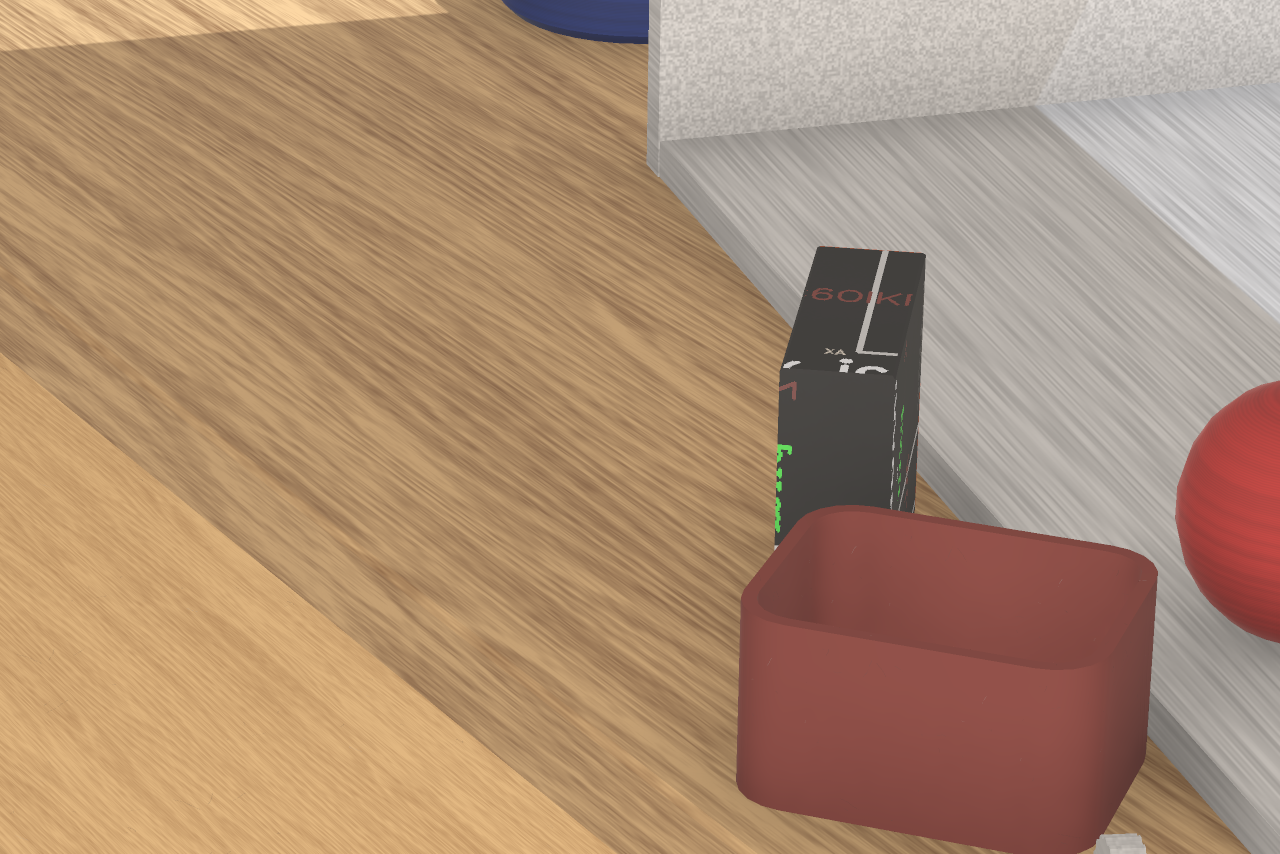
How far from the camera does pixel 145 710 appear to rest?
10.477 ft

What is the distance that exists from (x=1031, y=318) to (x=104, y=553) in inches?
83.84

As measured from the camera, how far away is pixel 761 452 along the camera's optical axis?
1296 millimetres

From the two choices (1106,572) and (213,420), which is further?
(213,420)

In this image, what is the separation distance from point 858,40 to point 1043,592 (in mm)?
395

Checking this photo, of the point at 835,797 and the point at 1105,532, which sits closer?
the point at 835,797

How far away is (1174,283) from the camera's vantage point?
1383 millimetres

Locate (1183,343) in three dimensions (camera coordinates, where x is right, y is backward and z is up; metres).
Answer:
(0.157, -1.341, 0.024)

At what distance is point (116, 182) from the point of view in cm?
148.0

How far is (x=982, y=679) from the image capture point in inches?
42.26

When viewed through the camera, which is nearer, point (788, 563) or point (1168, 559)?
point (788, 563)

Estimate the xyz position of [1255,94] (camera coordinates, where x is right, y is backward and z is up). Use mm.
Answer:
(203, -1536, 110)

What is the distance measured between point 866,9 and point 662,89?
0.234 feet

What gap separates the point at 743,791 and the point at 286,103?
49.9 centimetres

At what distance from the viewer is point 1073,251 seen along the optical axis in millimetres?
1405

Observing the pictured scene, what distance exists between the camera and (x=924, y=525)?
3.740 ft

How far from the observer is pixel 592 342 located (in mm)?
1366
